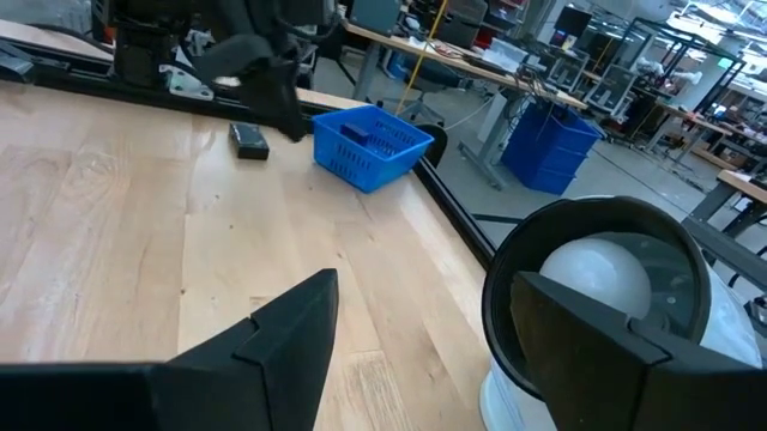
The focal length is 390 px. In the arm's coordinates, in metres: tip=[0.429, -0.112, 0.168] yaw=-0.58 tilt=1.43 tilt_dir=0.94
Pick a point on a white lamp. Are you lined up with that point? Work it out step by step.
White lamp: pixel (599, 281)
Where the gripper would land if it went straight down: below the image
Gap right in the image ≈ 0.110 m
Gap up in the image ≈ 0.069 m
Image right, in the arm's axes = (cos(yaw), sin(yaw)) = (cos(-0.58), sin(-0.58)) = (0.836, -0.548)
Image up, in the arm's axes = (-sin(yaw), cos(yaw)) = (0.548, 0.836)
Move = gap right × image right + gap up × image up = 0.110 × (0.836, -0.548) + 0.069 × (0.548, 0.836) = (0.130, -0.003) m
Goal = tip + move = (0.429, -0.112) + (0.130, -0.003) = (0.559, -0.115) m
Distance to move = √(0.130² + (-0.003)²) = 0.130 m
Lined up (within 0.02 m)? 0.130 ≥ 0.02, so no
